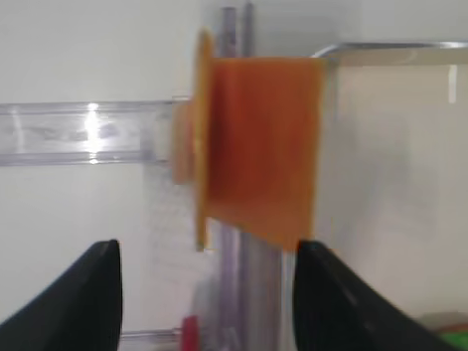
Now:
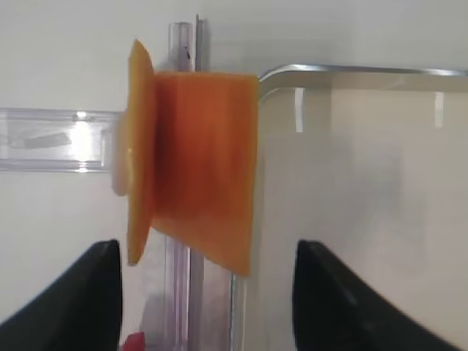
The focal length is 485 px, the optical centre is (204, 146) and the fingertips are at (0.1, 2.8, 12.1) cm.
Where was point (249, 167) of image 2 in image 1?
[313, 150]
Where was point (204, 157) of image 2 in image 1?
[262, 141]
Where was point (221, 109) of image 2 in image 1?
[282, 94]
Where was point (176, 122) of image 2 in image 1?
[234, 108]
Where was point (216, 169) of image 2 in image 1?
[274, 152]
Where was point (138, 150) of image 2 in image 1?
[207, 139]
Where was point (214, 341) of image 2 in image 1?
[264, 322]
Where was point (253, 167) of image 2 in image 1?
[317, 149]
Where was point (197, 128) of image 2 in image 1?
[256, 113]
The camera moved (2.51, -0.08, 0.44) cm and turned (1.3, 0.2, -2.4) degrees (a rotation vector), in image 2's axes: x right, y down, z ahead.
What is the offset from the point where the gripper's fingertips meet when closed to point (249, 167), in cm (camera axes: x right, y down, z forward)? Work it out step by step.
Match in image 1: (313, 150)
Lens distortion: small
Without the rotation = (313, 150) rotated by (-1.3, -0.2, 2.4) degrees = (311, 166)
Parallax in x = 311 − 249 = 62 px
Pixels from centre = 311 − 204 = 107 px
Depth = (focal length × move right − pixels from centre × move ahead) / parallax = (485 × 2.51 − 107 × 0.44) / 62 = (1217.35 − 47.08) / 62 = 1170.27 / 62 = 18.9 cm
Right of the camera = (x − centre x) × depth / focal length = (249 − 204) × 18.9 / 485 = 1.8 cm
Down from the camera = (y − centre y) × depth / focal length = (167 − 146) × 18.9 / 485 = 0.8 cm
From the fingertips = (right, down, depth) − fingertips = (1.8, 0.8, 18.9) − (0.1, 2.8, 12.1) = (1.7, -2.0, 6.8) cm
Between the fingers? no
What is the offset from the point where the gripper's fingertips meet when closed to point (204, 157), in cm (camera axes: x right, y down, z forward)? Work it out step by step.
Match in image 1: (262, 141)
Lens distortion: small
Without the rotation = (262, 141) rotated by (-1.3, -0.2, 2.4) degrees = (260, 154)
Parallax in x = 260 − 204 = 56 px
Pixels from centre = 260 − 204 = 56 px
Depth = (focal length × move right − pixels from centre × move ahead) / parallax = (485 × 2.51 − 56 × 0.44) / 56 = (1217.35 − 24.64) / 56 = 1192.71 / 56 = 21.3 cm
Right of the camera = (x − centre x) × depth / focal length = (204 − 204) × 21.3 / 485 = 0.0 cm
Down from the camera = (y − centre y) × depth / focal length = (157 − 146) × 21.3 / 485 = 0.5 cm
From the fingertips = (right, down, depth) − fingertips = (0.0, 0.5, 21.3) − (0.1, 2.8, 12.1) = (-0.1, -2.3, 9.2) cm
Between the fingers? no
